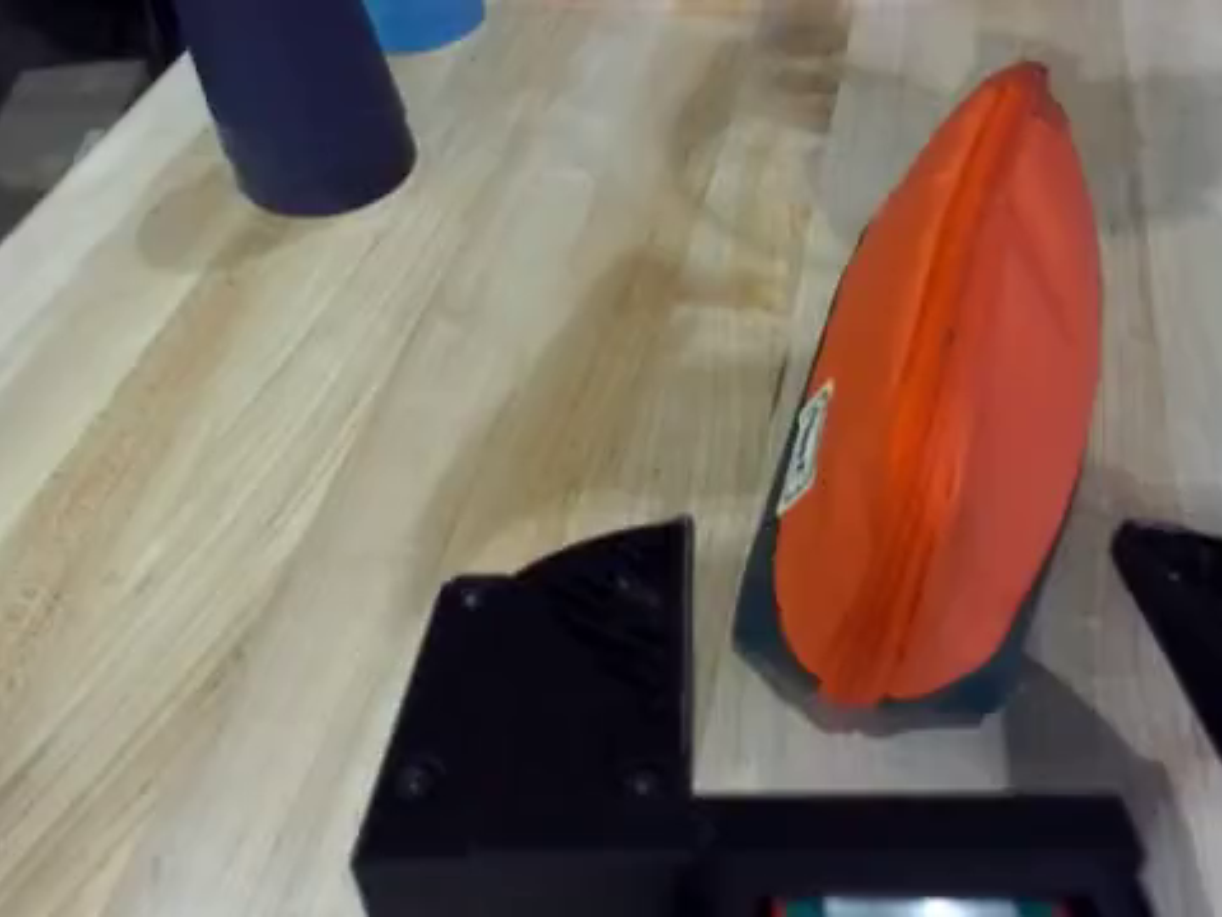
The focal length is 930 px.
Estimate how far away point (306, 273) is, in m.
0.363
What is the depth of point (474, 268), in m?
0.365
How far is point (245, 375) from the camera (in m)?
0.332
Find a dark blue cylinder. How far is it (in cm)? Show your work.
Pixel: (294, 75)
Edges: (216, 121), (385, 62)
Apparent size = sqrt((385 - 216)**2 + (121 - 62)**2) = 179 px
Real size ~ 6.8 cm
Depth = focal length * real size / apparent size = 930 * 6.8 / 179 = 35.3 cm
